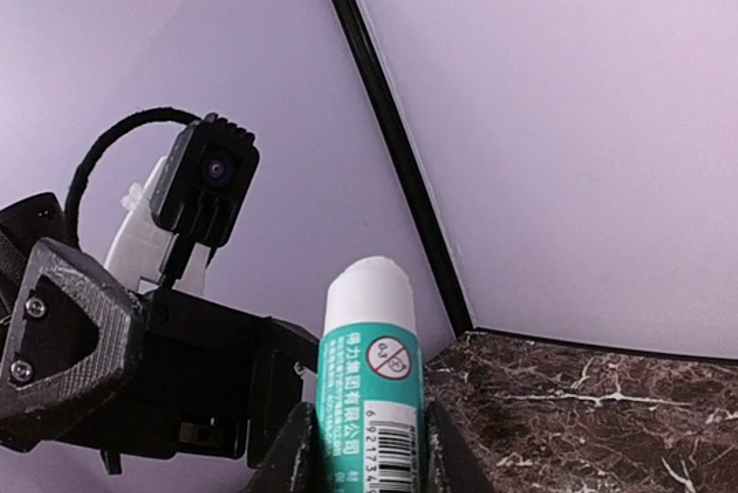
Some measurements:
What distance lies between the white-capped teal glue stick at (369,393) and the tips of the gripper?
1.5 centimetres
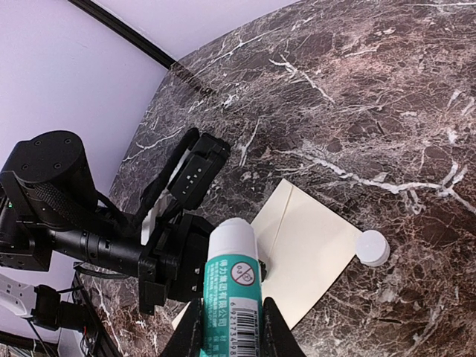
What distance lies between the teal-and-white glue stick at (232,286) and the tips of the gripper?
1.5 centimetres
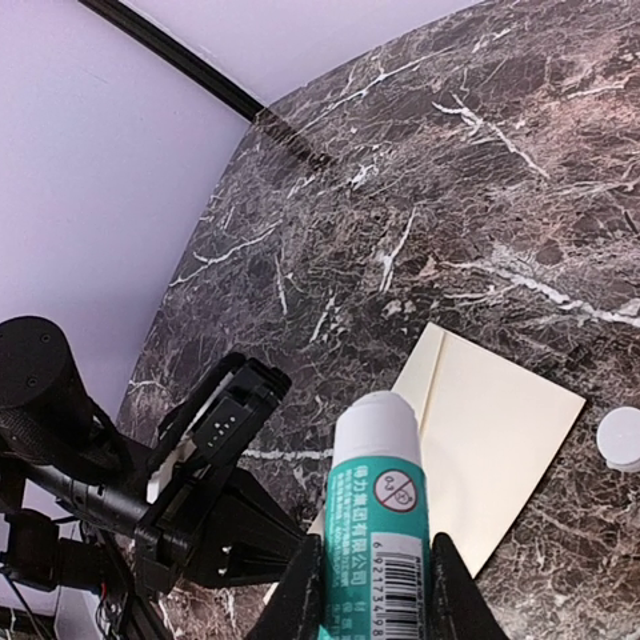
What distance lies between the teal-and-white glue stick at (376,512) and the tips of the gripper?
1.6 centimetres
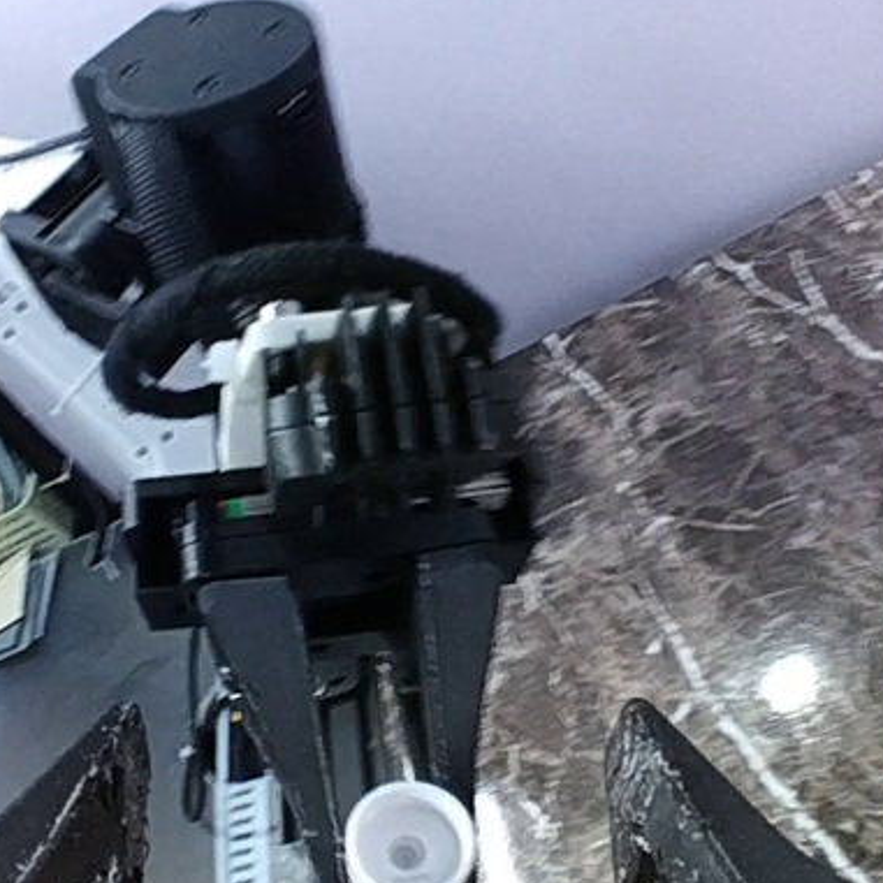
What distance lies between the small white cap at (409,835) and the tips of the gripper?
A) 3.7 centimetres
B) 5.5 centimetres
B)
